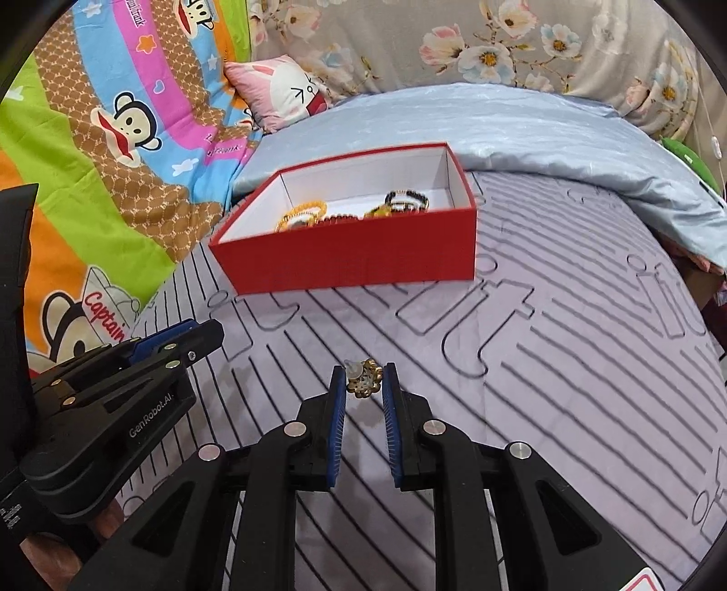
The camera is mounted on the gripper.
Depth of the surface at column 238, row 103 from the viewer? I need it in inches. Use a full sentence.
The surface at column 238, row 103 has a depth from the camera of 27.5 inches.
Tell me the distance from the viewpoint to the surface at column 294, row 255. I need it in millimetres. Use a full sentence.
The range from the camera to the surface at column 294, row 255 is 223 millimetres.
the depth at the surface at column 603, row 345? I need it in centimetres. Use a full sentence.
From the lens, the surface at column 603, row 345 is about 14.8 centimetres away.
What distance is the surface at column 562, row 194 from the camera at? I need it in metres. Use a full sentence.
The depth of the surface at column 562, row 194 is 0.283 metres.
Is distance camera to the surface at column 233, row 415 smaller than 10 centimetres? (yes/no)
No
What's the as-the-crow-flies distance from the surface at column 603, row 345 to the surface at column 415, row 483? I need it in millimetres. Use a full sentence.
In the real scene, the surface at column 603, row 345 and the surface at column 415, row 483 are separated by 182 millimetres, point to point.
